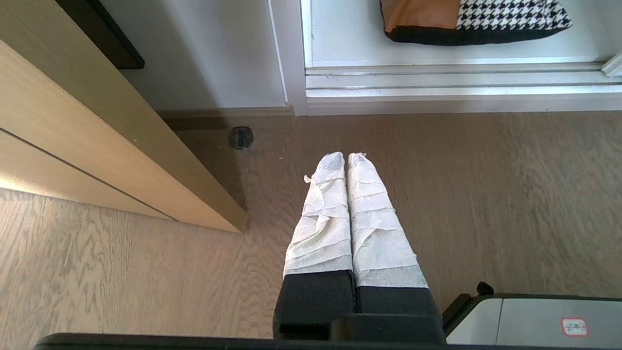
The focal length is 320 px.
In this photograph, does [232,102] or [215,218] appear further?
[232,102]

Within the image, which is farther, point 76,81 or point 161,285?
point 161,285

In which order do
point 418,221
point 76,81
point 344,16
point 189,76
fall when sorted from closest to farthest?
point 76,81
point 189,76
point 418,221
point 344,16

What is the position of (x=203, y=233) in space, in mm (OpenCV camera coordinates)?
(-250, 122, 729)

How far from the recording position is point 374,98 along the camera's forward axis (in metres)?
0.785

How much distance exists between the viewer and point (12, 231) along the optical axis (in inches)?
29.14

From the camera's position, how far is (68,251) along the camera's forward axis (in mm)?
725

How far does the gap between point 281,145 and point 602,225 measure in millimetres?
782

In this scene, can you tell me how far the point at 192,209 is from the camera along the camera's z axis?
0.538 m

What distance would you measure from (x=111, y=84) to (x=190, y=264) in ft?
1.768

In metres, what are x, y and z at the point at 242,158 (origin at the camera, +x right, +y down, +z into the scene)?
(-0.176, -0.054, 0.799)

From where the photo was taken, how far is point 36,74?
0.646 feet

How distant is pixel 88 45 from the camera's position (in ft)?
0.728

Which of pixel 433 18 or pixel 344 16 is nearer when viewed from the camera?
pixel 433 18

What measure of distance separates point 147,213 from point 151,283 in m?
0.158

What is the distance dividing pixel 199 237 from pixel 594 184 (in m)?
0.953

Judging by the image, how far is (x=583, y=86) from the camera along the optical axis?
2.541 feet

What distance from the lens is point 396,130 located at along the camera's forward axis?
82.0cm

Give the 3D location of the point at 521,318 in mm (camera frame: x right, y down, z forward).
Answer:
(287, 190, 429)

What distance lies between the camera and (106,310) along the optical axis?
2.225ft

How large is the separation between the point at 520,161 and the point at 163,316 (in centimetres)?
91.2

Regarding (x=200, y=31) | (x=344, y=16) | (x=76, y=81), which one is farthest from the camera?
(x=344, y=16)

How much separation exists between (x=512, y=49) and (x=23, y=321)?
131.3 cm
